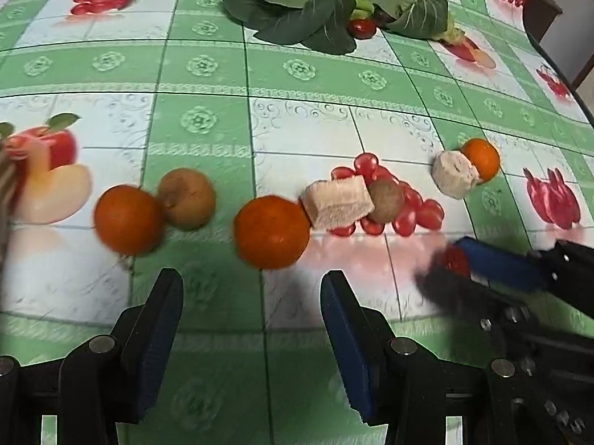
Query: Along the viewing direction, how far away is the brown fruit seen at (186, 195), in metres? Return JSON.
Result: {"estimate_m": 0.148}
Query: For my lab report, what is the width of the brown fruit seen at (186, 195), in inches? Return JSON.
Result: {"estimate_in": 0.9}
